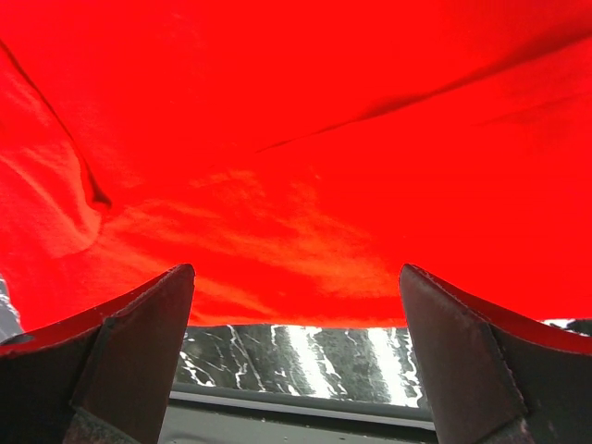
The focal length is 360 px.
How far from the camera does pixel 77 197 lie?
0.295 metres

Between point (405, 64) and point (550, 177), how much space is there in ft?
0.290

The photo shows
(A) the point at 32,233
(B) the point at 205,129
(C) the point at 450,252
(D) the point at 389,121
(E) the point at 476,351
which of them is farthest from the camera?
(A) the point at 32,233

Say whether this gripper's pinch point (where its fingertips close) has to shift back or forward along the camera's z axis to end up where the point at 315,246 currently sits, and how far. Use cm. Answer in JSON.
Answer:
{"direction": "forward", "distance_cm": 9.2}

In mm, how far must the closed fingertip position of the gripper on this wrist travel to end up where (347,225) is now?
85

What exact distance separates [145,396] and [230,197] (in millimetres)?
158

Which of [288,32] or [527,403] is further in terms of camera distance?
[288,32]

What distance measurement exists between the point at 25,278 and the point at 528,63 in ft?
1.631

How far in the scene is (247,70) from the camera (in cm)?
20.1

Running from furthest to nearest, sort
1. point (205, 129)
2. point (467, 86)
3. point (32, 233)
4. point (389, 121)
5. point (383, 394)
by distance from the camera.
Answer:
point (32, 233), point (383, 394), point (205, 129), point (389, 121), point (467, 86)

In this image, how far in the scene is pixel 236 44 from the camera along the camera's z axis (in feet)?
0.646

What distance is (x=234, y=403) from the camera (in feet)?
1.242

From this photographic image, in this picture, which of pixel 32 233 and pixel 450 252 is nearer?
pixel 450 252

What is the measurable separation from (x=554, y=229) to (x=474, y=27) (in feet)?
0.350

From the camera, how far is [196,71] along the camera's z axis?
0.212 meters

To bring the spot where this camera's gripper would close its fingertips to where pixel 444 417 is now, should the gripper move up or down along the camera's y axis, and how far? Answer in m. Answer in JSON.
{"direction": "down", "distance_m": 0.037}

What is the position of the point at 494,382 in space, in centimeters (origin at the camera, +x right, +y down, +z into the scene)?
(4.3, 3.5, 7.9)

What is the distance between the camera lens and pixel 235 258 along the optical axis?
271 millimetres

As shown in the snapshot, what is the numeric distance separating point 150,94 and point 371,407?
29.4 cm

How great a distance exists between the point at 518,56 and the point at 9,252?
48.6cm

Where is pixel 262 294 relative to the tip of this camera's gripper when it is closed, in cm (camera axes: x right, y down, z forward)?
(-2.7, 3.3, 12.7)

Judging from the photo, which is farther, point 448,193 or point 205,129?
point 205,129

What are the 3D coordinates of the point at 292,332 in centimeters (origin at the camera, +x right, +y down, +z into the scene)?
(-0.6, 8.6, 29.2)

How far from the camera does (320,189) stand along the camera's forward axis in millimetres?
220

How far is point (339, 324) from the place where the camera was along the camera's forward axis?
25.8 centimetres

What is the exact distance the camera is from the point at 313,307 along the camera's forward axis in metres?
0.265

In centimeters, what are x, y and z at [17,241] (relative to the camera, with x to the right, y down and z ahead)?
(-29.7, 1.7, 37.6)
